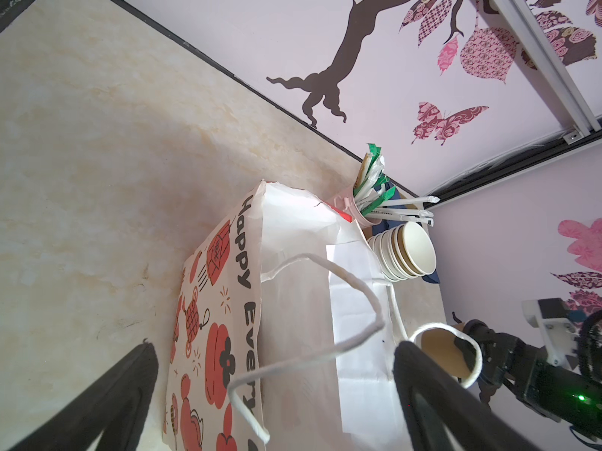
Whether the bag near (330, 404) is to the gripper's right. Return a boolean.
True

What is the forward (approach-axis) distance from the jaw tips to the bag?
Roughly 7.0 centimeters.

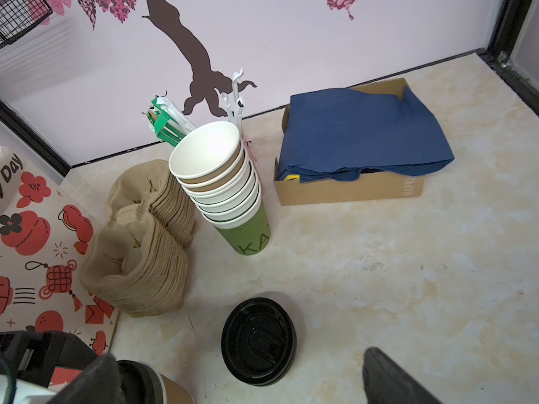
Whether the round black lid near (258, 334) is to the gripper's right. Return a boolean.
True

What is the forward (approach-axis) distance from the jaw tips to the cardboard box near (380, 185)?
Roughly 28.4 centimeters.

